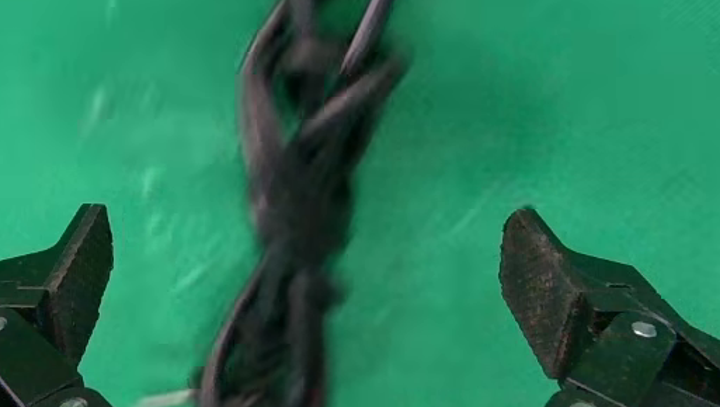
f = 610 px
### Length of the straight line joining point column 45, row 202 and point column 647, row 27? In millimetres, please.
202 millimetres

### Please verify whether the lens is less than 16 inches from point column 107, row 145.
yes

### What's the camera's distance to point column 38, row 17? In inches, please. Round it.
7 inches

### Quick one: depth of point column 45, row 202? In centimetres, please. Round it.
20 centimetres

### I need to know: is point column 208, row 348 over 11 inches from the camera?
no

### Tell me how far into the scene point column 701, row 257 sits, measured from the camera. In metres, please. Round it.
0.22 metres

